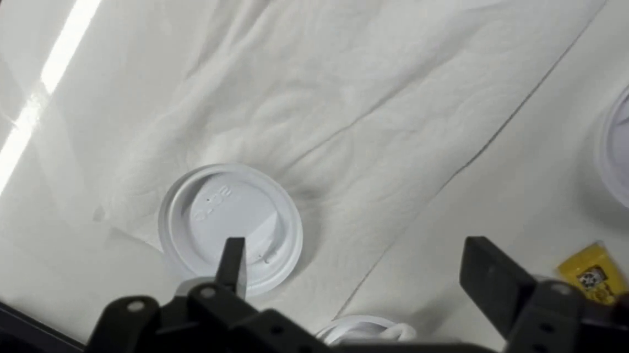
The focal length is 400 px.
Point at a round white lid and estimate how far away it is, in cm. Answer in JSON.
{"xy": [227, 214], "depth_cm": 27.3}
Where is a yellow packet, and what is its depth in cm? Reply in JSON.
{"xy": [594, 275], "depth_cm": 24.9}
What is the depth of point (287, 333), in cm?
9.1
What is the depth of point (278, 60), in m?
0.234
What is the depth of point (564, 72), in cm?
21.7
